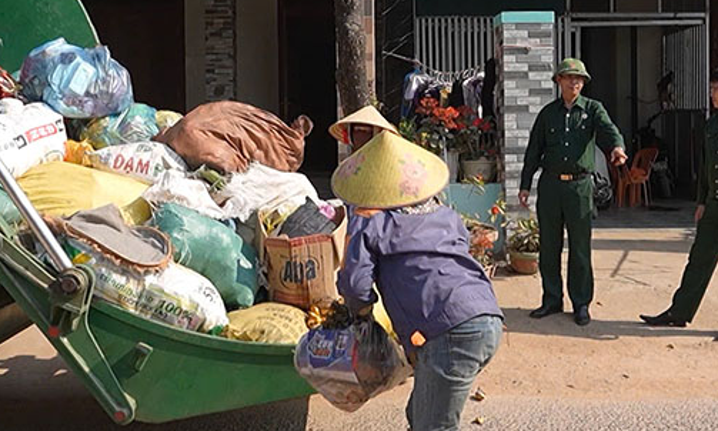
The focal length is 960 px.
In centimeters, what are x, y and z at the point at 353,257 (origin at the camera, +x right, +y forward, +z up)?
(-2, 308, -13)

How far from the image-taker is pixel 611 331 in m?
6.31

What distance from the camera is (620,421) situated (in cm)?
467

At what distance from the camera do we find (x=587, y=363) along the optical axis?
5737mm

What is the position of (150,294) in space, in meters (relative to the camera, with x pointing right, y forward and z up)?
(-0.81, 3.87, -0.31)

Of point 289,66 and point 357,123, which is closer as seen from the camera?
point 357,123

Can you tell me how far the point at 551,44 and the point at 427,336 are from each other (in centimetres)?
506

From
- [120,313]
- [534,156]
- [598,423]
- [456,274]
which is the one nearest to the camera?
[456,274]

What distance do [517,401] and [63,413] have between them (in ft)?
7.51

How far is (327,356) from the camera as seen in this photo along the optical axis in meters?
3.24

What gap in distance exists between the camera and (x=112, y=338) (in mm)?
3733

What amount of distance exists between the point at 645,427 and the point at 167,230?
243 centimetres

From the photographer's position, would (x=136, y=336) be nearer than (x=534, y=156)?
Yes

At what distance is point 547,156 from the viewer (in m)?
6.53

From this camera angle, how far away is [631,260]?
7895 millimetres

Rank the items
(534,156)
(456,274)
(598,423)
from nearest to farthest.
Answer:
(456,274) < (598,423) < (534,156)

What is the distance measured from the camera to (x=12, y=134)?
4536 mm

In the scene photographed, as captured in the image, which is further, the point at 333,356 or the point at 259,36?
the point at 259,36

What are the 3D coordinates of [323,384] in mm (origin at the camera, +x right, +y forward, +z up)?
(-116, 3252, -563)

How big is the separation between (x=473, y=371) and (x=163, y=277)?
1433 mm

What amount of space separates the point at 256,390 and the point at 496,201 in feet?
14.4

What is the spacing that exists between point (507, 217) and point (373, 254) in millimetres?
4748

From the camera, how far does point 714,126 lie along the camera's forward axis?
623 centimetres
